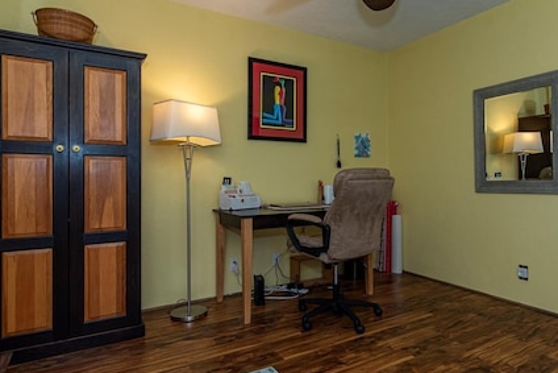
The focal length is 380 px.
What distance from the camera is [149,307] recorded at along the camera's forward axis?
3170 mm

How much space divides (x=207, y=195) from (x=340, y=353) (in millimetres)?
1778

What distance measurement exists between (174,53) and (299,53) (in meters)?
1.20

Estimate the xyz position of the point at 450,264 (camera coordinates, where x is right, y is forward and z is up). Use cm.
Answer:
(167, 344, -75)

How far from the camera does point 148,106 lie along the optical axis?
125 inches

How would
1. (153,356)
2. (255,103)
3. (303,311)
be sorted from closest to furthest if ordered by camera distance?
(153,356)
(303,311)
(255,103)

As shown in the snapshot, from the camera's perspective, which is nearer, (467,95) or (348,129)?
(467,95)

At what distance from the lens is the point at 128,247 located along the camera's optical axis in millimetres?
2611

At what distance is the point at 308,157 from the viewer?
12.6ft

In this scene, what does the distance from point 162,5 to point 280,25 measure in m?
1.05

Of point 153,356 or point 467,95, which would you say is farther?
point 467,95

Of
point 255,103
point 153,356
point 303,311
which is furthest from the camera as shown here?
point 255,103

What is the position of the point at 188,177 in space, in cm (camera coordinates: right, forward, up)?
(-68, 307, 7)

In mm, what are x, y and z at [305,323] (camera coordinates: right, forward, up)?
(199, 2568, -936)

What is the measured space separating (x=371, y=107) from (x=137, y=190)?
2685mm

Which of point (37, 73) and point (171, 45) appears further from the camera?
point (171, 45)

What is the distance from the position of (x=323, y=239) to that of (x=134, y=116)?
1494 mm

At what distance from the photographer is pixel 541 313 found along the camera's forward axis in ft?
8.64

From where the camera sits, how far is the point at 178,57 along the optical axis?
3.27 metres

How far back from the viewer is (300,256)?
364 centimetres

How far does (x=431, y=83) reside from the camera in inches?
144

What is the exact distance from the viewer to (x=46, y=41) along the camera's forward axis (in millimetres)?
2414

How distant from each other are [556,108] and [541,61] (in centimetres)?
41
